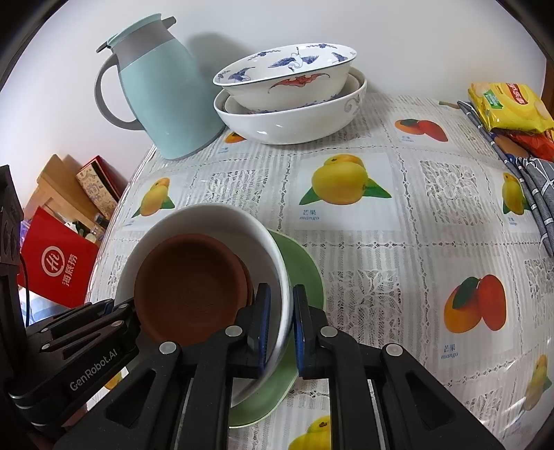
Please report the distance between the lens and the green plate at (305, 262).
The green plate at (305, 262) lies at roughly 13.2 cm from the camera.

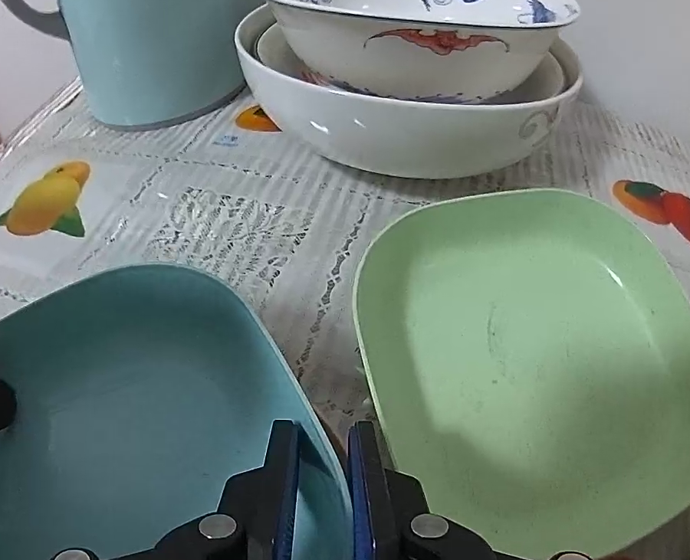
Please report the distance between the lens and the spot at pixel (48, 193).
The spot at pixel (48, 193) lies at roughly 24.8 cm from the camera.

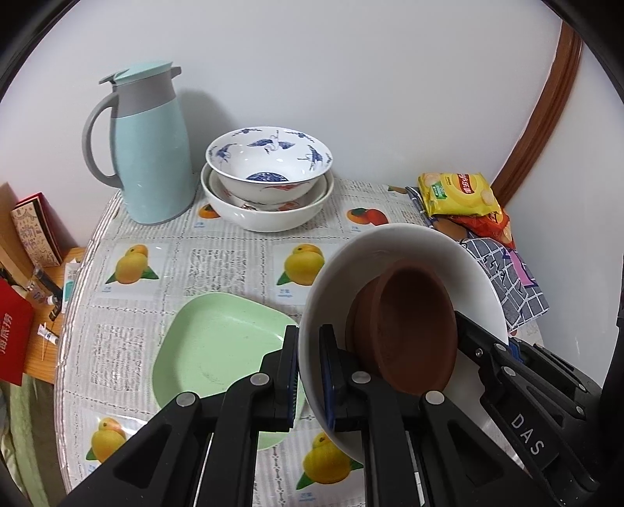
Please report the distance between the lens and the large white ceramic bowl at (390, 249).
The large white ceramic bowl at (390, 249) lies at roughly 12.1 cm from the camera.

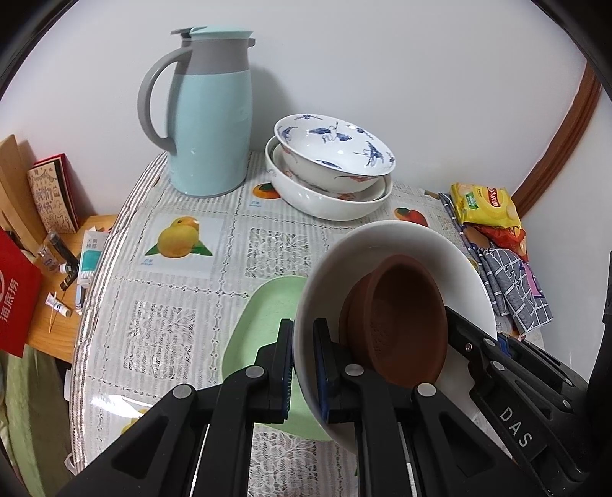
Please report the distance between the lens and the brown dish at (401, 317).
The brown dish at (401, 317) lies at roughly 12.4 cm from the camera.

